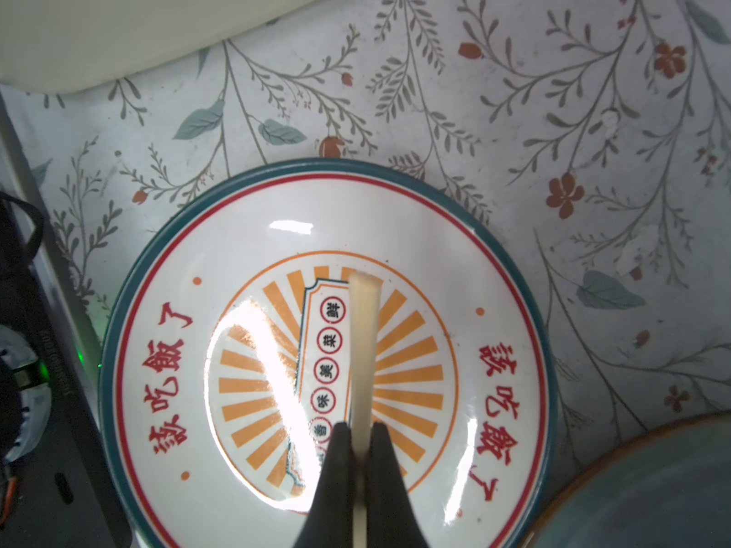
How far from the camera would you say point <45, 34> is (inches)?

4.4 inches

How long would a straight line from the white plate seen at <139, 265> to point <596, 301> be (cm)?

21.7 centimeters

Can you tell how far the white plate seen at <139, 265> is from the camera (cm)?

13.5 centimeters

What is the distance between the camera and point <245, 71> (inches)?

5.9 inches

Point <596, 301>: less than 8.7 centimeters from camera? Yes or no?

no

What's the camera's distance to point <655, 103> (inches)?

5.9 inches

